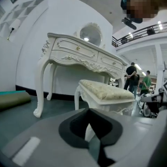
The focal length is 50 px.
farther of the point at [119, 52] and the dressing table at [76, 52]: The point at [119, 52].
farther of the point at [126, 71] and the point at [110, 63]: The point at [126, 71].
farther of the point at [73, 35] and the point at [106, 41]: The point at [106, 41].
farther of the point at [129, 73] and the point at [84, 37]: The point at [129, 73].
dist the dressing table at [76, 52] to the point at [126, 71]: 258.3 centimeters.
direct distance the point at [73, 35]–the point at [110, 63]: 76.4 centimeters.
the point at [129, 73] distance from the point at [84, 37]: 226.7 centimeters.
Distance (the point at [119, 52], the point at [106, 41]): 253.8 centimeters.
